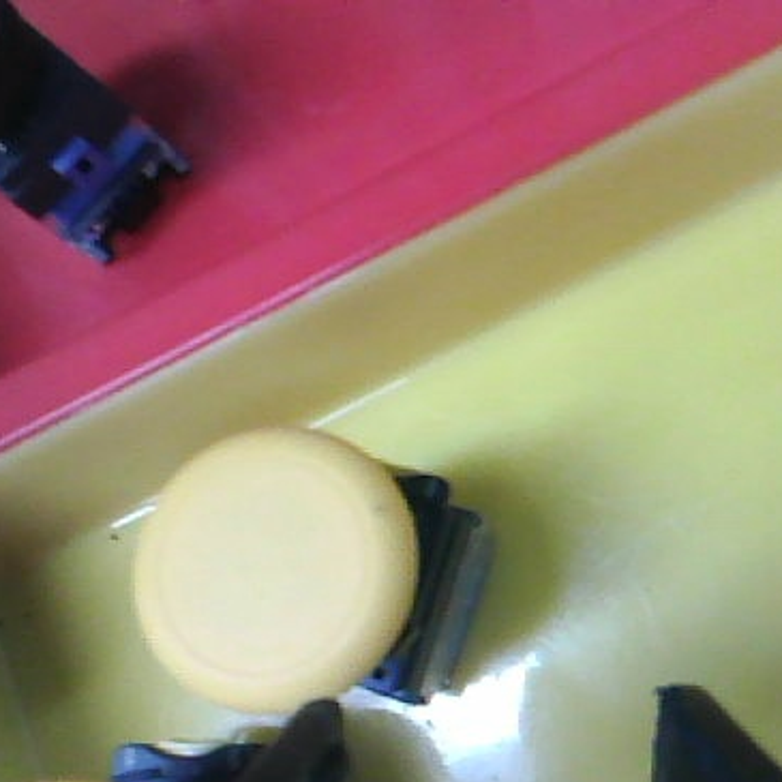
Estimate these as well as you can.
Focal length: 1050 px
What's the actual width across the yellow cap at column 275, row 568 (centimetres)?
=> Roughly 3.8 cm.
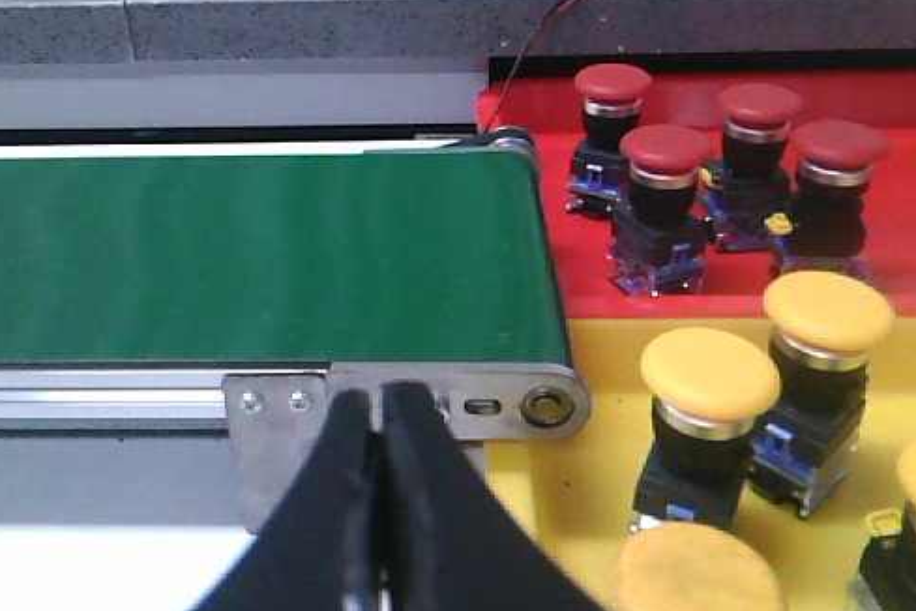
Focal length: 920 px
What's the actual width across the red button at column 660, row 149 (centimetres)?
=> Roughly 3.7 cm.
